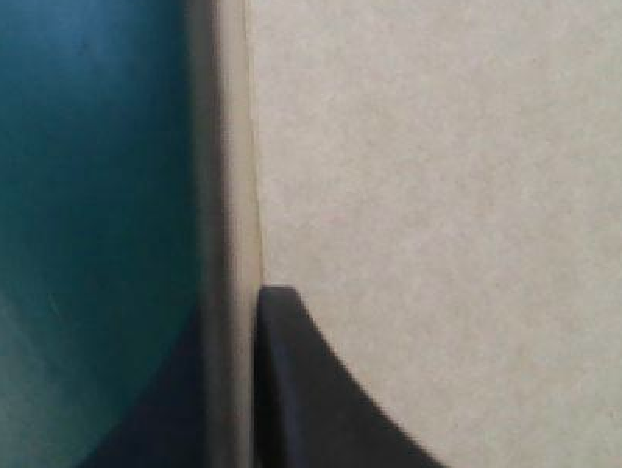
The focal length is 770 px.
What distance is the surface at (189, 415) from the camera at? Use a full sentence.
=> The range from the camera to the surface at (189, 415) is 0.083 m.
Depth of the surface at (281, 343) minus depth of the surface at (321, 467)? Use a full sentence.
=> Compared with the surface at (321, 467), the surface at (281, 343) is farther from the lens by 0.025 m.
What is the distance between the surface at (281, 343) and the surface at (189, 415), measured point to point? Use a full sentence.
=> The distance of the surface at (281, 343) from the surface at (189, 415) is about 0.019 m.
